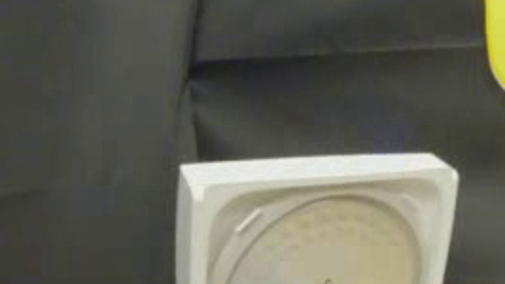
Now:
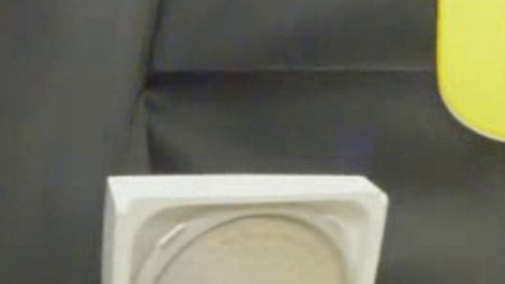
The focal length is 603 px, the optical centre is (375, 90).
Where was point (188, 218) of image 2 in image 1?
[264, 203]
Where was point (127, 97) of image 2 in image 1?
[173, 88]
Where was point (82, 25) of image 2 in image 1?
[124, 18]
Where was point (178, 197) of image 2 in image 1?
[254, 182]
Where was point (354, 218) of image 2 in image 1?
[427, 197]
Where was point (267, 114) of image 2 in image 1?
[318, 99]
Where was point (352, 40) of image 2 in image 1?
[399, 20]
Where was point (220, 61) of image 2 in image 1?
[266, 48]
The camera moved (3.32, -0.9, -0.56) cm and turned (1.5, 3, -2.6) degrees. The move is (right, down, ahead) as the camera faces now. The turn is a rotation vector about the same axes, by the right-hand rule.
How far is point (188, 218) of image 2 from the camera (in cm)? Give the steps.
Match in image 1: (264, 203)
Lens distortion: too large to triangulate
Depth by eye ~ 44.2 cm
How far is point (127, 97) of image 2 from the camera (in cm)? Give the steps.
Match in image 1: (173, 88)
Lens distortion: too large to triangulate
Depth by eye ~ 107.4 cm
